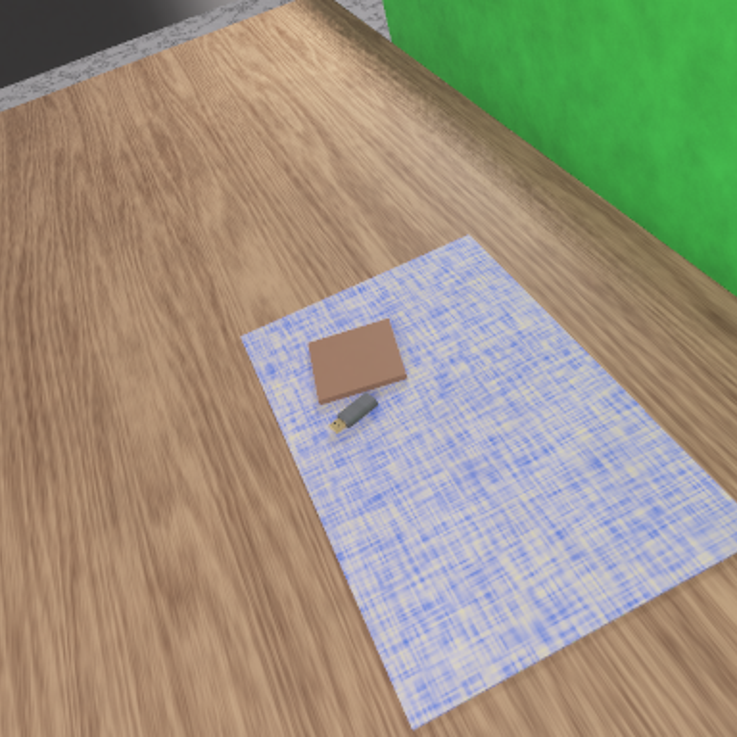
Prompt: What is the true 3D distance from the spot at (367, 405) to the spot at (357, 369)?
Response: roughly 56 millimetres

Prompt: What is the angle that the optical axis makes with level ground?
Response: roughly 42 degrees

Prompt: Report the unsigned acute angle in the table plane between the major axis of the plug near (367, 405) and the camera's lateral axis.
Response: roughly 39 degrees

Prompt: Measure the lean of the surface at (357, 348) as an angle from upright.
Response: roughly 90 degrees

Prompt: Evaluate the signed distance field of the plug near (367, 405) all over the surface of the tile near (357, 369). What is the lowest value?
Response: roughly 9 millimetres

